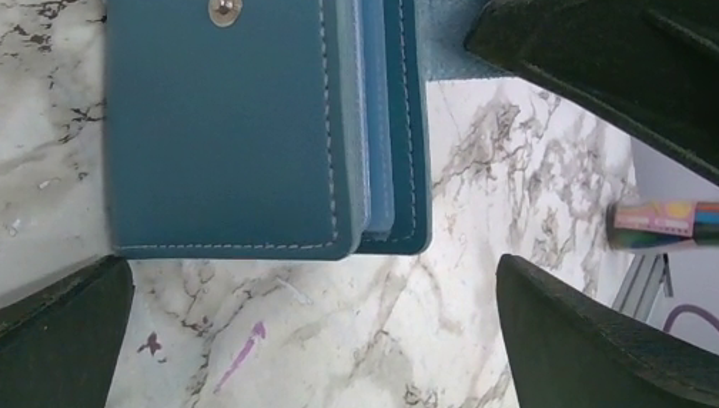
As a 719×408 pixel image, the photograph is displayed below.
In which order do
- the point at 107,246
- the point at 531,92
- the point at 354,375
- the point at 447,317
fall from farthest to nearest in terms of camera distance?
the point at 531,92, the point at 447,317, the point at 354,375, the point at 107,246

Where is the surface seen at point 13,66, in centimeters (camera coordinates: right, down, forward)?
(-7.8, -3.1, 13.6)

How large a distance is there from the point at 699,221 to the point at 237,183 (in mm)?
485

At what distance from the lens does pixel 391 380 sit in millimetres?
256

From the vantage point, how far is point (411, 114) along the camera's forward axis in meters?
0.134

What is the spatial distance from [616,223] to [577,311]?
1.564 ft

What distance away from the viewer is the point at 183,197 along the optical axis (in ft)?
0.446

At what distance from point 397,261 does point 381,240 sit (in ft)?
0.414

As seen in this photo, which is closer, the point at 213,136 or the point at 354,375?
the point at 213,136

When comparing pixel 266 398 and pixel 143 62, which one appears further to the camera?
pixel 266 398

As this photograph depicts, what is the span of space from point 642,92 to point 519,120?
0.843ft

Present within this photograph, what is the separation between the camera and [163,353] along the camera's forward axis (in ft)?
0.543

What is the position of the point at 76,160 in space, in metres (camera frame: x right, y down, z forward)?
(-0.069, -0.011, 0.147)

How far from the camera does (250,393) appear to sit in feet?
0.626

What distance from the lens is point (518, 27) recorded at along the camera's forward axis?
135 millimetres

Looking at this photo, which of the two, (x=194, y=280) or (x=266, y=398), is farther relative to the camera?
(x=266, y=398)

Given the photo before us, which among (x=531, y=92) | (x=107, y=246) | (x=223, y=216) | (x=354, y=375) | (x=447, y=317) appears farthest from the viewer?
(x=531, y=92)

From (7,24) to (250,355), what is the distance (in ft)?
0.373

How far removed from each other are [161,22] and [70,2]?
0.028 m

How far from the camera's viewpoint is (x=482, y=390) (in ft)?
1.072

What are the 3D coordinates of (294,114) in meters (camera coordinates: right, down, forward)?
(-0.013, -0.017, 0.119)

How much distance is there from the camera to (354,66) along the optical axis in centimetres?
11.8

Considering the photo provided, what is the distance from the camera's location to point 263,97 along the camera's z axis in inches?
4.83
